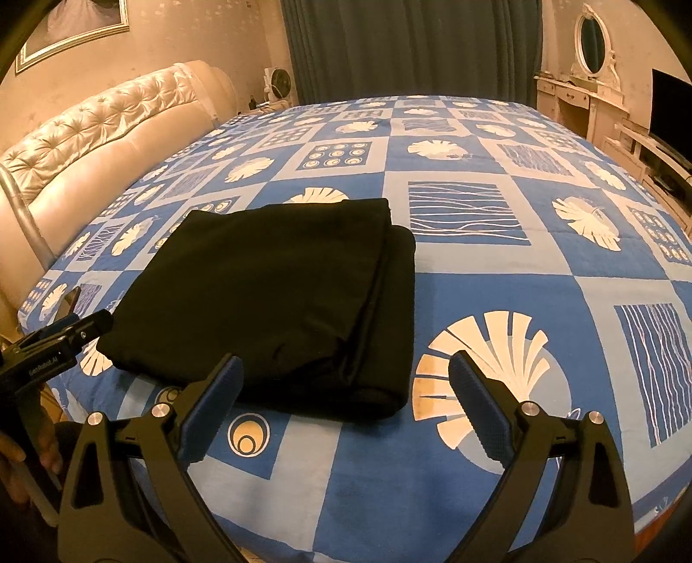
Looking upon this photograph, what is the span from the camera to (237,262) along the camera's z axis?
225mm

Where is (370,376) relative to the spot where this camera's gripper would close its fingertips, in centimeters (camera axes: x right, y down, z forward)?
(1.3, 1.8, 1.4)

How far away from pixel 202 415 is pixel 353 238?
0.168 m

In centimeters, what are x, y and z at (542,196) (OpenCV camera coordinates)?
(31.0, -13.1, 32.2)

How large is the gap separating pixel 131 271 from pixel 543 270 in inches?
23.74

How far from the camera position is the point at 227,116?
54.57 inches

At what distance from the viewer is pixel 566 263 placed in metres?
0.222

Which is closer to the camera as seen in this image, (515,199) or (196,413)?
(196,413)

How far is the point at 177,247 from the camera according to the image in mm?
267

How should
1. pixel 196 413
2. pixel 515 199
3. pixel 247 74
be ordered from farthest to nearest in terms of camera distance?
pixel 247 74 > pixel 515 199 > pixel 196 413

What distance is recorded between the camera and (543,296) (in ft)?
0.662

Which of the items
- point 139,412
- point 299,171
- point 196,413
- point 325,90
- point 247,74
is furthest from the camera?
point 325,90

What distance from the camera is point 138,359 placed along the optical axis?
17.2cm

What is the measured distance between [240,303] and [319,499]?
0.153 m

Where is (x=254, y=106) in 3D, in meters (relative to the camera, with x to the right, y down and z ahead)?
(-0.703, -1.315, 1.628)

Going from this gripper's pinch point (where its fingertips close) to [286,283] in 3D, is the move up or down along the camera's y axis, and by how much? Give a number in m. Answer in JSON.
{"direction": "up", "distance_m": 0.034}

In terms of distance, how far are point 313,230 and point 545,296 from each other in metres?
0.227

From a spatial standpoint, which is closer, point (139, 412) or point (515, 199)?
point (139, 412)

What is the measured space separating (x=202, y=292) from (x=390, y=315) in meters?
0.159

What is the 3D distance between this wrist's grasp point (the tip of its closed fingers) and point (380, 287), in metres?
0.069

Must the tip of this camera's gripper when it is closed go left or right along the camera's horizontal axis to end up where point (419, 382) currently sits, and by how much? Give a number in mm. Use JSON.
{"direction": "right", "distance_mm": 51}

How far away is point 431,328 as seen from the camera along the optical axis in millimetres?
204

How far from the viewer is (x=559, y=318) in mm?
181

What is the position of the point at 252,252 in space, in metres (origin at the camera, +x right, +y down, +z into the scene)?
(-0.084, -0.024, 0.228)

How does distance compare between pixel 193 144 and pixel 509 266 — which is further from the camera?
pixel 193 144

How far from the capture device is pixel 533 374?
155 mm

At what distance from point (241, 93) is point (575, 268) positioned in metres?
2.201
